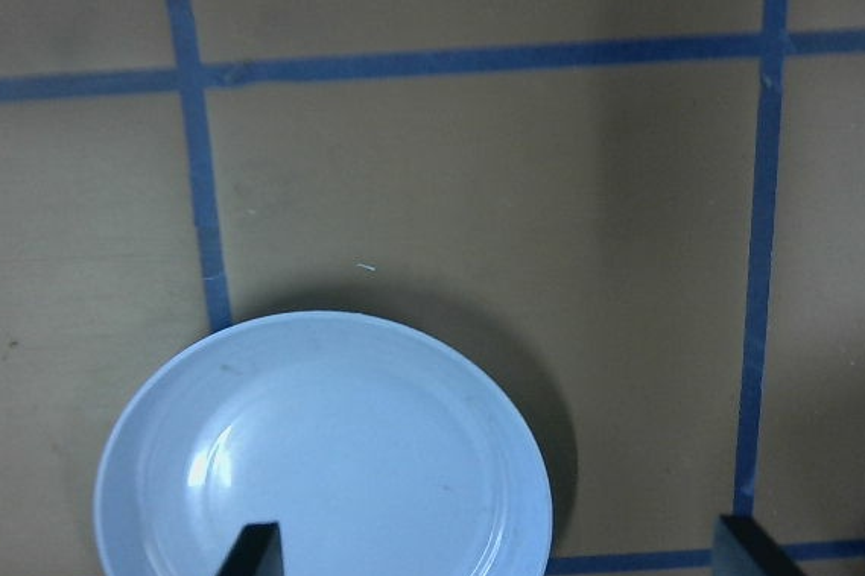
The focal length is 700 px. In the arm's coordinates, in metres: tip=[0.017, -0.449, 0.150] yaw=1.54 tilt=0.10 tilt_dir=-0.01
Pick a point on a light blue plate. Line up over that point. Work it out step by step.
Light blue plate: pixel (344, 427)
Where the gripper would land: (470, 358)
Gap right in the picture ~ -0.057 m
Gap up in the picture ~ -0.039 m
Picture right, in the arm's axes = (cos(yaw), sin(yaw)) = (cos(1.54), sin(1.54)) = (0.031, 1.000)
Picture up, in the arm's axes = (-sin(yaw), cos(yaw)) = (-1.000, 0.031)
Move = gap right * picture right + gap up * picture up = -0.057 * (0.031, 1.000) + (-0.039) * (-1.000, 0.031) = (0.037, -0.058) m
Goal = tip + move = (0.017, -0.449) + (0.037, -0.058) = (0.054, -0.507) m
Distance to move = sqrt(0.037**2 + (-0.058)**2) = 0.069 m
Lined up already (within 0.02 m)? 0.069 >= 0.02, so no
